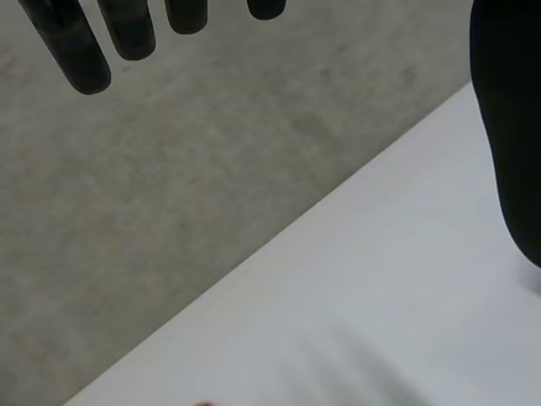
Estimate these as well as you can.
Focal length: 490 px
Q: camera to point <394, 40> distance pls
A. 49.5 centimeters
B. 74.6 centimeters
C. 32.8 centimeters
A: B
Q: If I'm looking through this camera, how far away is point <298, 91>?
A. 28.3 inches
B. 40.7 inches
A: A
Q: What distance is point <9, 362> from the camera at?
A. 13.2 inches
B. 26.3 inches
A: B
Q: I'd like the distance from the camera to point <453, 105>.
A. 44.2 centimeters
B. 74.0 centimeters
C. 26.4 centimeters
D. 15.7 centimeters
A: B
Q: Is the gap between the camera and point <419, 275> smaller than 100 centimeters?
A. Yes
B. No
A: A
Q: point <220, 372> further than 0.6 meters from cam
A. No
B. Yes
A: A
